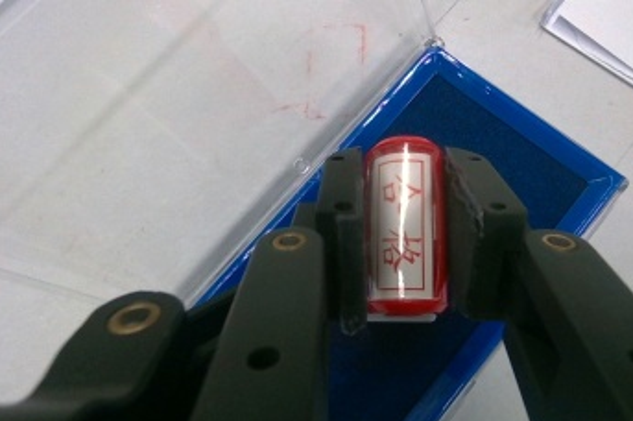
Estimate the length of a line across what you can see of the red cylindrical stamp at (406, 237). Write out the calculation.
Real size ≈ 4.7 cm
Opposite edges: (404, 137), (408, 314)
Size in the image = √((408 − 404)² + (314 − 137)²) = 177 px
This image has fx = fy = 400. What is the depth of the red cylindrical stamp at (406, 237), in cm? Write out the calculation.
Distance from the camera = focal length × real size / size in the image = 400 × 4.7 / 177 = 10.6 cm
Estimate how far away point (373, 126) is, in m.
0.141
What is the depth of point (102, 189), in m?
0.160
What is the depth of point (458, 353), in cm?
12.6
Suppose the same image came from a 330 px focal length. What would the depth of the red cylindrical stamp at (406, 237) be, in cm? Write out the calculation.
Distance from the camera = focal length × real size / size in the image = 330 × 4.7 / 177 = 8.8 cm
